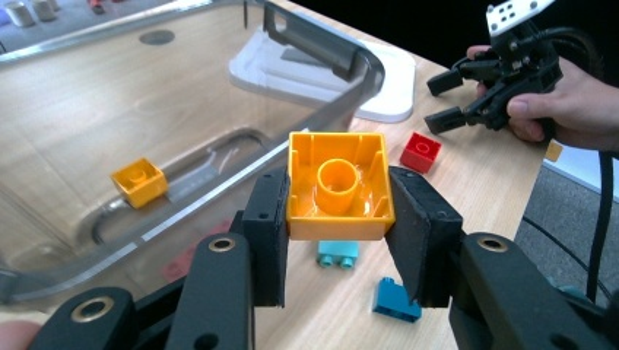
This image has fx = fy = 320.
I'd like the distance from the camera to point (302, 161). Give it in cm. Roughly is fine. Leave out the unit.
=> 11
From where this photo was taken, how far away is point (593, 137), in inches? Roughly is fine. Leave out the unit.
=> 13
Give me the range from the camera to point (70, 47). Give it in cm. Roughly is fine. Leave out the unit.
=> 20
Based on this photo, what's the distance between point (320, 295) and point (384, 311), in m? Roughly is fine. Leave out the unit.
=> 0.05
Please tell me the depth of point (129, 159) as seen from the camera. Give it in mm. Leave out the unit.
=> 272
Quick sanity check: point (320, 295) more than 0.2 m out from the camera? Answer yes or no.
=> yes
